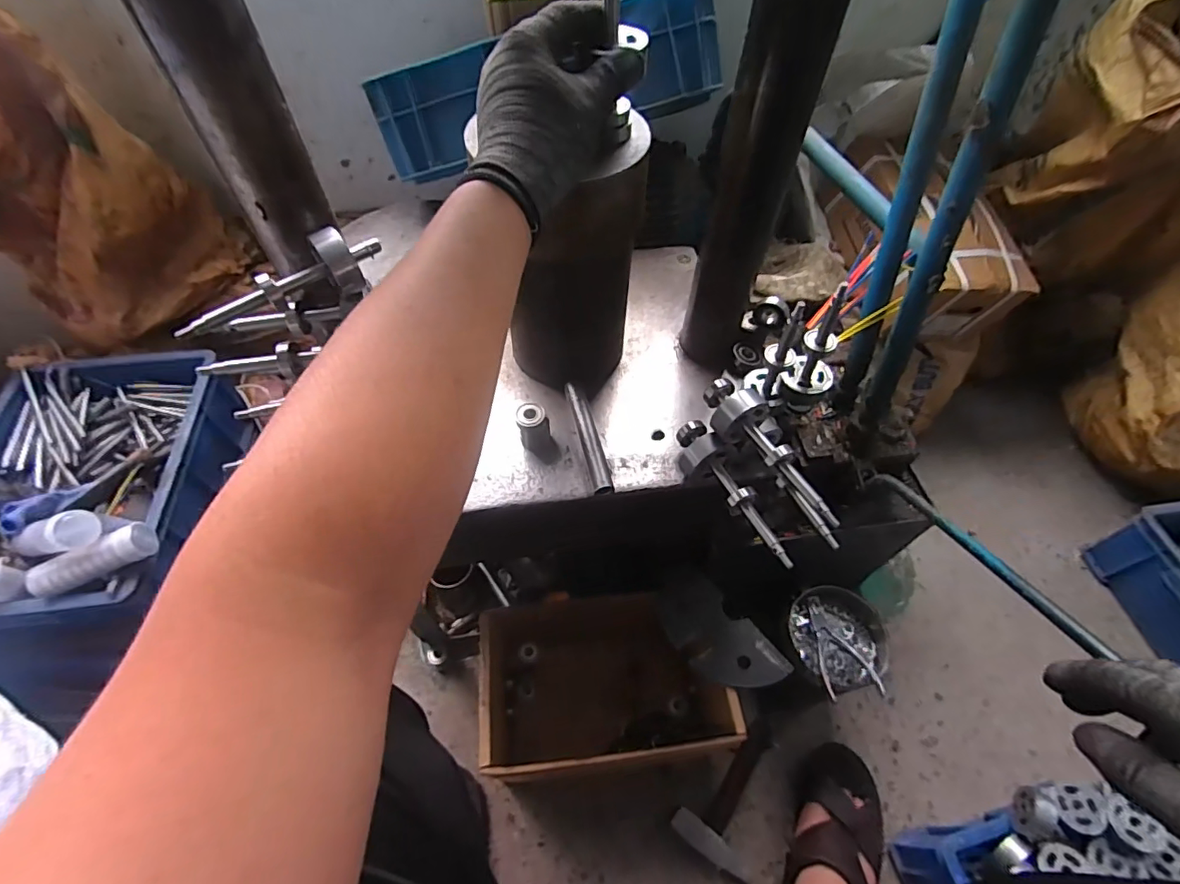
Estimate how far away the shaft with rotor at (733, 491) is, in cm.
50.0
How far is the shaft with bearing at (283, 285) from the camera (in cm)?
41.2
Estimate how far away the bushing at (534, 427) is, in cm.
54.6
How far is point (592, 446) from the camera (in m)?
0.547
